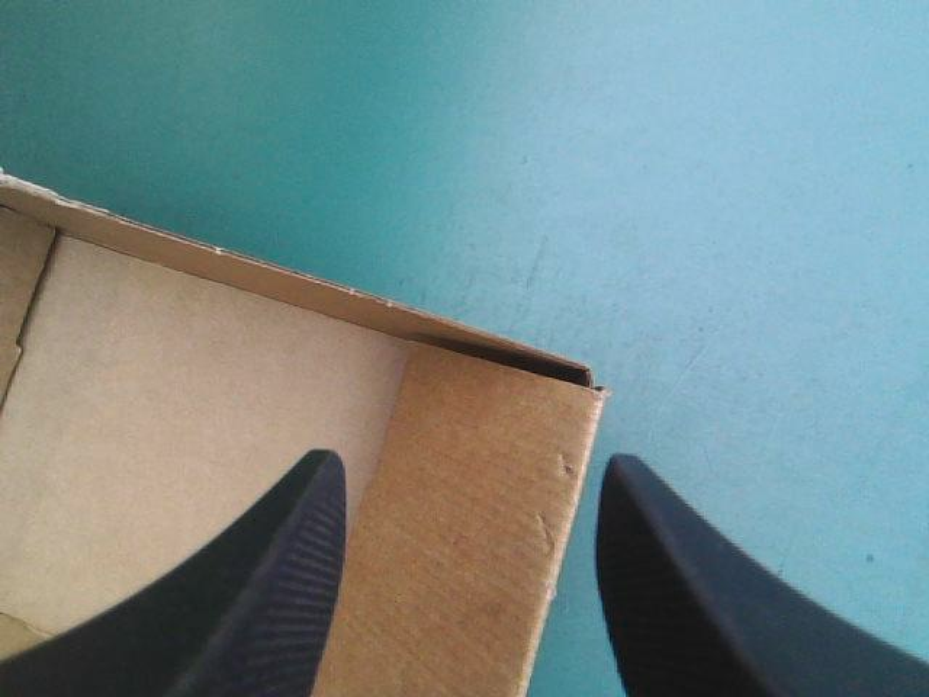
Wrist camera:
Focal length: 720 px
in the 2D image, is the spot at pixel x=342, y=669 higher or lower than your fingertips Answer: Lower
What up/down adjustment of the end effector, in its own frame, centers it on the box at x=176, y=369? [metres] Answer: Down: 0.065 metres
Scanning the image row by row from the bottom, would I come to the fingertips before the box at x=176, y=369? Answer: Yes
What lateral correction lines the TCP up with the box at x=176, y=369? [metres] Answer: Left: 0.132 metres
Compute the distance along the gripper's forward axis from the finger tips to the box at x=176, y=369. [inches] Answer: 7.6 inches
